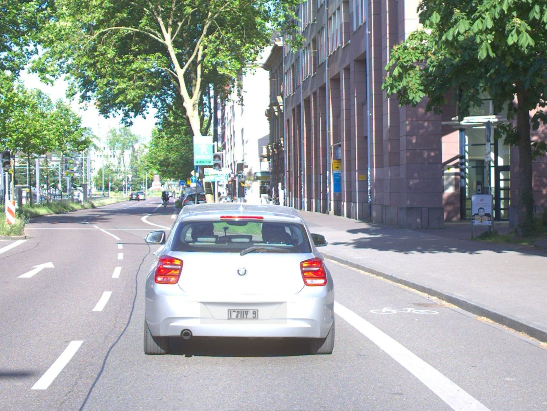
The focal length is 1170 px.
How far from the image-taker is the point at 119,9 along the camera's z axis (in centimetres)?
6589

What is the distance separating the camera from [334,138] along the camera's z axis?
226 feet

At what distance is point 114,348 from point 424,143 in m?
30.2

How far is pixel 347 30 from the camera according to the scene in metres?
59.9

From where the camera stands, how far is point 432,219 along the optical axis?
40.8 metres

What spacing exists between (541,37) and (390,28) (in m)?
29.6

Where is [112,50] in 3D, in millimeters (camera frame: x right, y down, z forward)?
(-8573, -8227, 62687)

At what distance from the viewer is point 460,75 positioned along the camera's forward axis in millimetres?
27983

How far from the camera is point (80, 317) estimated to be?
14.3 meters

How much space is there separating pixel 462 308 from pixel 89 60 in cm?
4764

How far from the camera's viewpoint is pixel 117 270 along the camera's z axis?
2261 cm

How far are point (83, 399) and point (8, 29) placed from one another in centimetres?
3981

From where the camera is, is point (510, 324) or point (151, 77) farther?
point (151, 77)

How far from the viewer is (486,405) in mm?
8610

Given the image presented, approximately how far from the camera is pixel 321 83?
7397 centimetres

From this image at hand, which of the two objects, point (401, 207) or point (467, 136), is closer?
point (401, 207)

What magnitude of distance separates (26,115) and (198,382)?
62.8m

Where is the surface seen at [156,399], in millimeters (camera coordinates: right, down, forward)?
(-882, 1452, 8860)

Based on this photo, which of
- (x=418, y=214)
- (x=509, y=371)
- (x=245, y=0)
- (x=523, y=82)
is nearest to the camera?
(x=509, y=371)

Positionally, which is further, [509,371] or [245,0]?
[245,0]

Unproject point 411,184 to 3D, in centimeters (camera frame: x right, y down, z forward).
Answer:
(528, -78, 4459)

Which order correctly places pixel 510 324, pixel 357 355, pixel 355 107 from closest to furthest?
pixel 357 355
pixel 510 324
pixel 355 107

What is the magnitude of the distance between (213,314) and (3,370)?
1.90 meters
